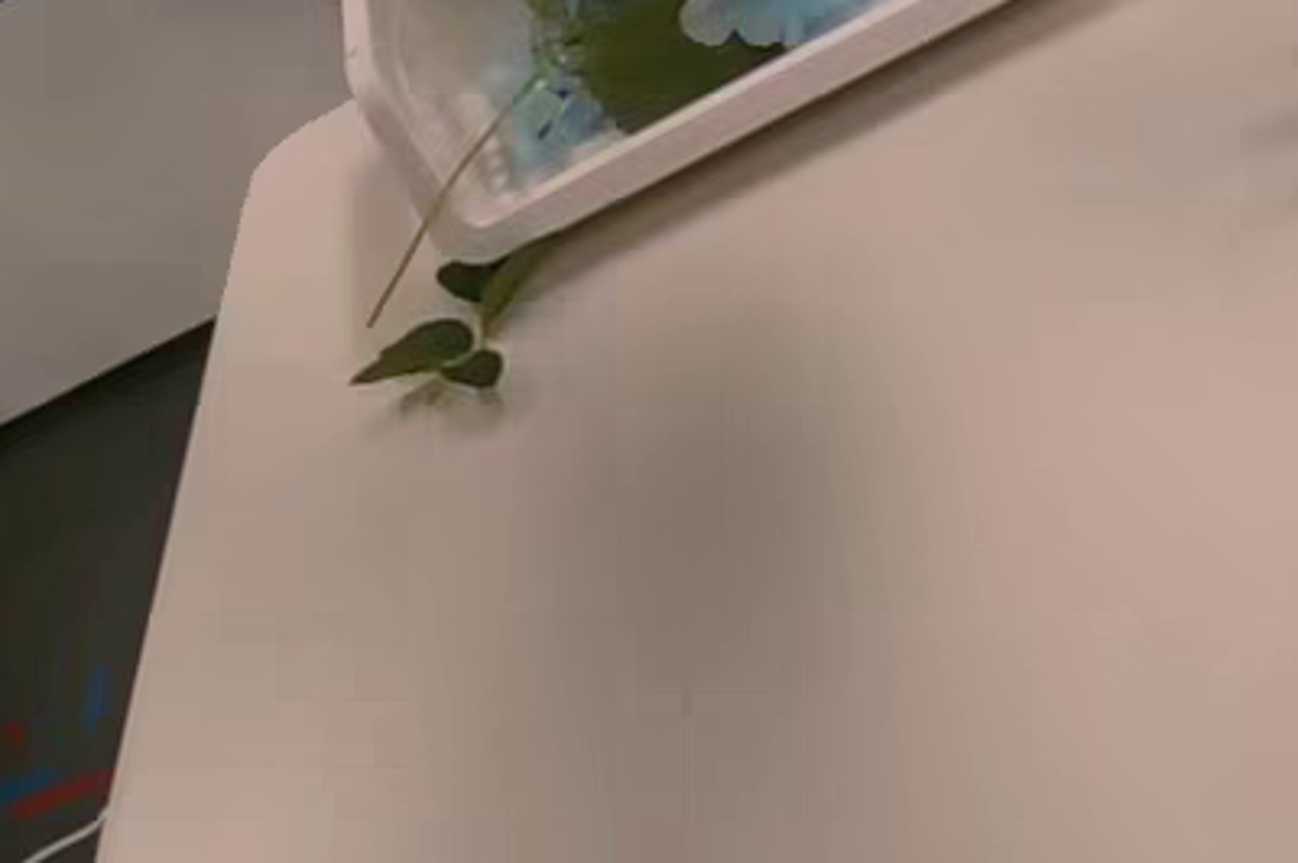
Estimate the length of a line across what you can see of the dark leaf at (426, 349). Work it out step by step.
Real span ≈ 6.1 cm
Endpoints: (357, 384), (467, 329)
Apparent span = sqrt((467 - 357)^2 + (384 - 329)^2) = 123 px
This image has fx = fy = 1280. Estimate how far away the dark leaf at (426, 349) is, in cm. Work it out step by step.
Distance = focal length * real span / apparent span = 1280 * 6.1 / 123 = 63.5 cm
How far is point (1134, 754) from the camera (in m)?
0.335
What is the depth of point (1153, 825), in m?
0.320
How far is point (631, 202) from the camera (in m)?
0.653
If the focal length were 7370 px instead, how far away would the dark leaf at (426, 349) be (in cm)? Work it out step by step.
Distance = focal length * real span / apparent span = 7370 * 6.1 / 123 = 365.5 cm
